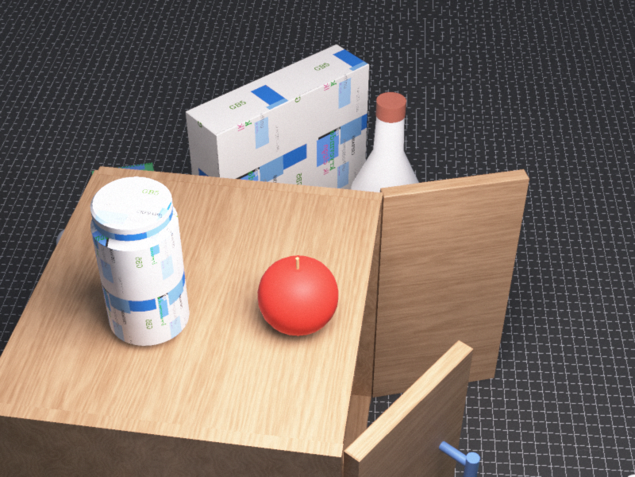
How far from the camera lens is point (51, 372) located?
76.8 centimetres

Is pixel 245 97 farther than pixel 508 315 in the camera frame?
No

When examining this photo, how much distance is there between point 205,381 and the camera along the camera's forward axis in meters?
0.762

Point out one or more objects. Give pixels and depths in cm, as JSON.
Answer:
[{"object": "jar", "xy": [140, 260], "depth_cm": 72.1}]

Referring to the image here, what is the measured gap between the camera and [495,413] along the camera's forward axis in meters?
1.102

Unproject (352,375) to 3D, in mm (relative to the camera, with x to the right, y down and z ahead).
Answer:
(26, 104, 766)

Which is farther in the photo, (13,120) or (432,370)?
(13,120)

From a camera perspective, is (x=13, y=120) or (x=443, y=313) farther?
(x=13, y=120)

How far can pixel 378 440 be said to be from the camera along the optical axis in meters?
0.721

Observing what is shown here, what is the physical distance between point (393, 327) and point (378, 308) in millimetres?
37

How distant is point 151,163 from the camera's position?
1389 millimetres

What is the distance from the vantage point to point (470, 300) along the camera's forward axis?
1.041 m

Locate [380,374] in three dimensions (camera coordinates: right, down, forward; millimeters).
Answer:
(68, 147, 1091)

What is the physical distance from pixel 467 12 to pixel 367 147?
43.2 cm

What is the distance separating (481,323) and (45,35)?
0.985 m

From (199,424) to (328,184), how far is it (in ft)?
1.602

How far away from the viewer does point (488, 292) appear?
1038mm

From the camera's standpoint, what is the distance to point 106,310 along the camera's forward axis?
81.7 centimetres
